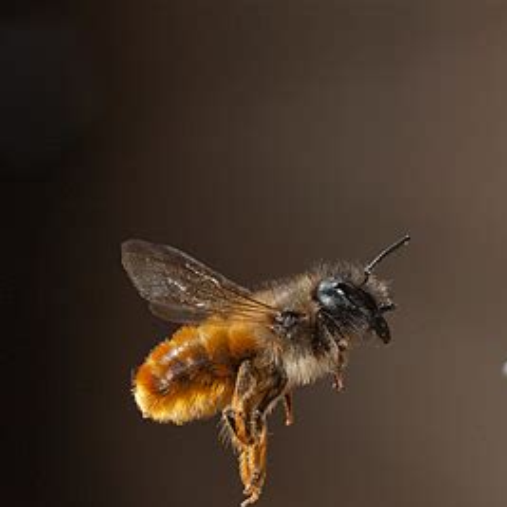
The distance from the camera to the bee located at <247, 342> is 100 mm.
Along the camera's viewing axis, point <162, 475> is 130 mm out.
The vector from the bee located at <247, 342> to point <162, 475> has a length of 33 mm.
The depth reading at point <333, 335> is 100 mm.
